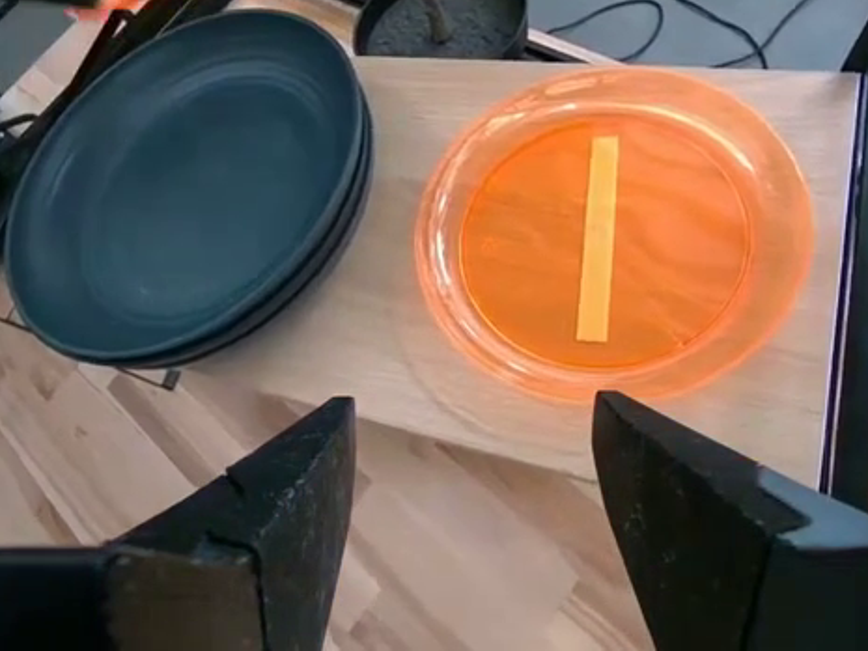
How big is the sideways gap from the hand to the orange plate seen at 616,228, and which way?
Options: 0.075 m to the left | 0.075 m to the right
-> 0.075 m to the right
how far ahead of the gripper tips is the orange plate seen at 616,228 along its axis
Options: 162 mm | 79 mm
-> 162 mm
